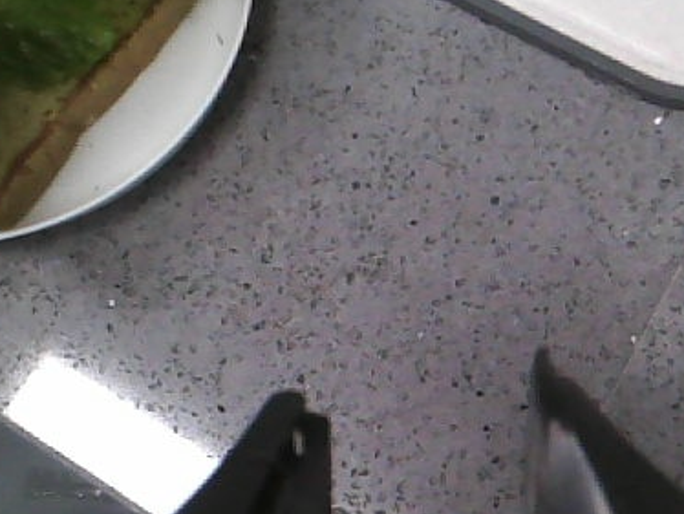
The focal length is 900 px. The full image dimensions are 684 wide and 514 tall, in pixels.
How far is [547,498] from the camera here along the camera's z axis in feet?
0.333

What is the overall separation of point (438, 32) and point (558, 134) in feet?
0.188

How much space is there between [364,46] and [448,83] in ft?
0.109

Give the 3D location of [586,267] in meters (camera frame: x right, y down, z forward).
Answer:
(0.079, 0.004, 0.286)

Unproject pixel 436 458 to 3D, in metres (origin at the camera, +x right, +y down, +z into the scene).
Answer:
(0.029, 0.061, 0.277)

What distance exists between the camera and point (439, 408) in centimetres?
28.0

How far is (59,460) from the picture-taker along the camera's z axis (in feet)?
0.960

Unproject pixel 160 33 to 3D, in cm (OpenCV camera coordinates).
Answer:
(-6.3, -7.7, 31.4)

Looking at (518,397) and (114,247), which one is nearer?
(518,397)

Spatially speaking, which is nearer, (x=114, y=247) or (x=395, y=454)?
(x=395, y=454)

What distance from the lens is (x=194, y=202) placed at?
1.010 feet

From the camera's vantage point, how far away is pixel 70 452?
0.954 feet

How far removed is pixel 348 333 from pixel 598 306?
0.263ft

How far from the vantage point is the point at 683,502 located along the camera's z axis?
0.083m

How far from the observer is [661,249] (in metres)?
0.285

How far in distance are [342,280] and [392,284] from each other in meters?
0.016

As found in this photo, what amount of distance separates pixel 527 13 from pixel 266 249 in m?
0.121

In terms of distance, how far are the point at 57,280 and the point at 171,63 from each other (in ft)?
0.274

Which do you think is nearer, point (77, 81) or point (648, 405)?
point (648, 405)

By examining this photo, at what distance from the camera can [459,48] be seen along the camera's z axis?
12.28 inches

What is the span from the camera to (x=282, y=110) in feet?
1.028
